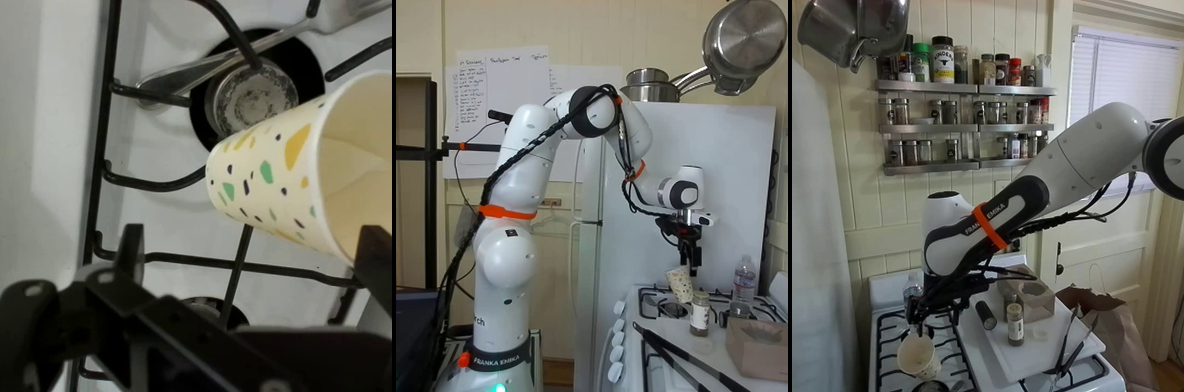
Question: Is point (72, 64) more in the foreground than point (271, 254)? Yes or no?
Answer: yes

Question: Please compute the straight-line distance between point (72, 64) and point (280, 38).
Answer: I get 14.1cm.

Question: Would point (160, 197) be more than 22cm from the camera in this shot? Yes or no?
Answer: yes

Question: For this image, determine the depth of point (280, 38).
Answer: Around 27.6cm.

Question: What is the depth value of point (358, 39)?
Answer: Roughly 29.1cm from the viewpoint.

